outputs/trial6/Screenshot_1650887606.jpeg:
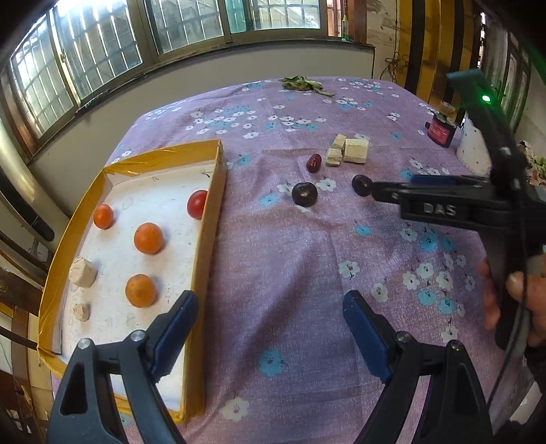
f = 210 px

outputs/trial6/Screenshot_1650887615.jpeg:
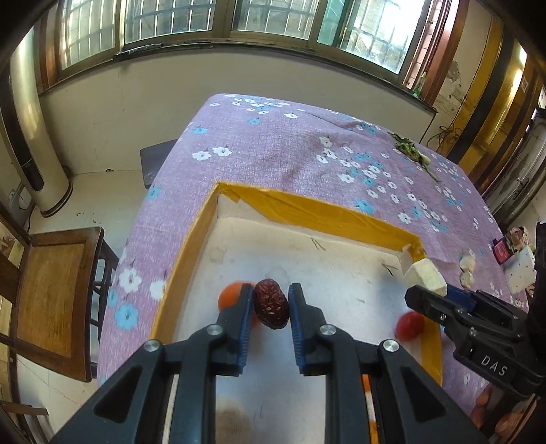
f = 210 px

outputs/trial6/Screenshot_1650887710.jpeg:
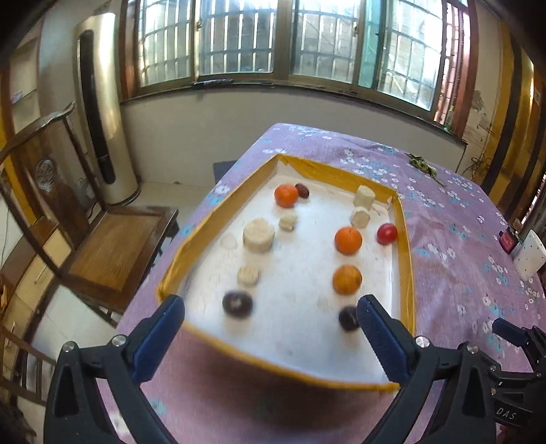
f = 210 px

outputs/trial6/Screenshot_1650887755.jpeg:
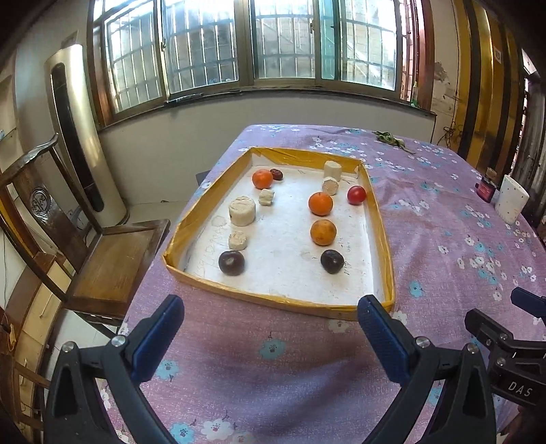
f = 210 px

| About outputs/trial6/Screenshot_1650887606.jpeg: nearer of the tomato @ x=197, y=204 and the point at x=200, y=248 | The point at x=200, y=248 |
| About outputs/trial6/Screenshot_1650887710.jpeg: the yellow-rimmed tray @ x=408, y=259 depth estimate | 20.5 cm |
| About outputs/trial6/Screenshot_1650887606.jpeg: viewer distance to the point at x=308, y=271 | 18.5 cm |
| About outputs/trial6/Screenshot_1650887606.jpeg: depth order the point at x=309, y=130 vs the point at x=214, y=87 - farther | The point at x=214, y=87 |
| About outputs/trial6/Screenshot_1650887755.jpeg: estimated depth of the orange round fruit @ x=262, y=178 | 33.4 cm |
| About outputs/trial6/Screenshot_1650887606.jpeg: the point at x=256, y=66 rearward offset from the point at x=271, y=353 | 76.6 cm |
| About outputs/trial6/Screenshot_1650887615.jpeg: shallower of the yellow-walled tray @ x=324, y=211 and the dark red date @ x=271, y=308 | The dark red date |
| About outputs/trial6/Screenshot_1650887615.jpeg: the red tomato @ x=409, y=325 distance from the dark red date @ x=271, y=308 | 14.4 cm |
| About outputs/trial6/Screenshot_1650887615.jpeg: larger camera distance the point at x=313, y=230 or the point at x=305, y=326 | The point at x=313, y=230 |
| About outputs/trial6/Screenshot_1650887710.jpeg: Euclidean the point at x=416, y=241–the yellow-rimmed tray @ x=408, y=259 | 10.7 cm |
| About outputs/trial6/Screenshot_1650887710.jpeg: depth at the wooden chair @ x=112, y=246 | 57.8 cm |
